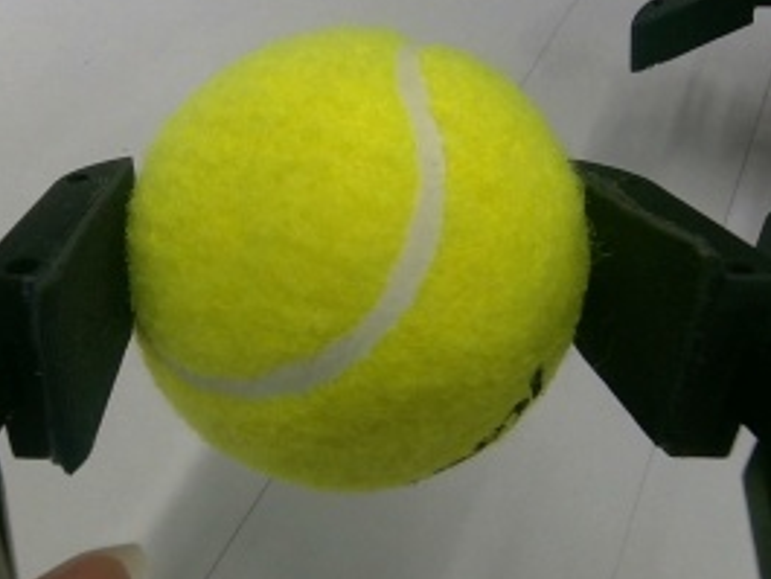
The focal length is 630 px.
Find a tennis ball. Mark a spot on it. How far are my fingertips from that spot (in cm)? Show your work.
Where the fingertips would meet: at (333, 231), depth ≈ 10.8 cm
Tennis ball: at (359, 231), depth ≈ 7.7 cm
Forward = object depth - fingertip depth = 7.7 - 10.8 = -3.1 cm
Right of the fingertips ≈ 0.2 cm
Down from the fingertips ≈ 0.1 cm
Straight-line distance = √(forward² + right² + down²) = √((-3.1)² + 0.2² + 0.1²) = 3.1 cm
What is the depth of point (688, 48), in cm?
22.2
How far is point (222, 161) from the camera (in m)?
0.084
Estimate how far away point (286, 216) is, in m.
0.079
